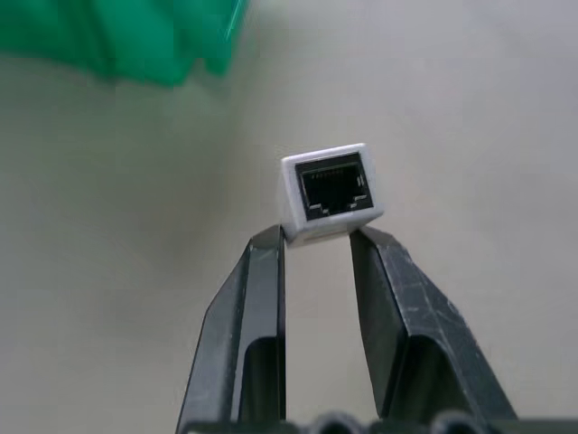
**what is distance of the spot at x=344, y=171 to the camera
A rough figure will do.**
About 9 cm.

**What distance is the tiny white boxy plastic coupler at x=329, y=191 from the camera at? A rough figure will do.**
It's 8 cm away.

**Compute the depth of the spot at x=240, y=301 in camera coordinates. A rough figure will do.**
7 cm from the camera.

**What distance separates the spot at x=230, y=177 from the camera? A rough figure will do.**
Looks like 15 cm.

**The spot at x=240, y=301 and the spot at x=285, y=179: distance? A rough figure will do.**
It's about 3 cm.

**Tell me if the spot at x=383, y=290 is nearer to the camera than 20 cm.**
Yep

